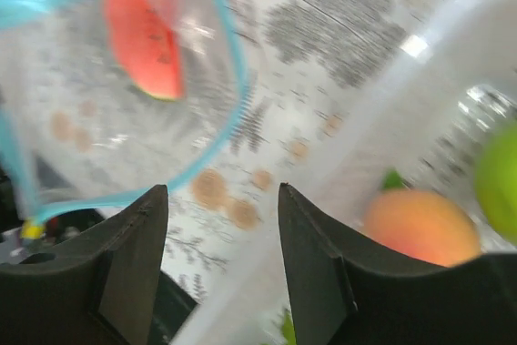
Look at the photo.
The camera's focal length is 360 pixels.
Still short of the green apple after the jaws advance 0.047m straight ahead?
No
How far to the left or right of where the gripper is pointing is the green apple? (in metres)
Right: 0.137m
